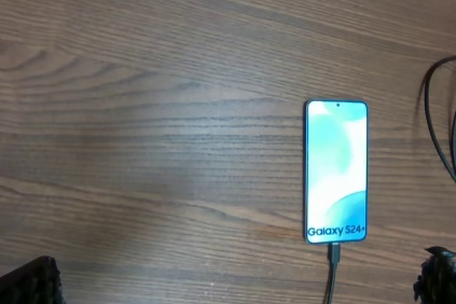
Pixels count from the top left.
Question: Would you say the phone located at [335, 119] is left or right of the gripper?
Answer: right

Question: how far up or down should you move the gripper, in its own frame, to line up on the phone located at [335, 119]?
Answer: down by 65 mm

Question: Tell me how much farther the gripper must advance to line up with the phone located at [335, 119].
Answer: 293 mm

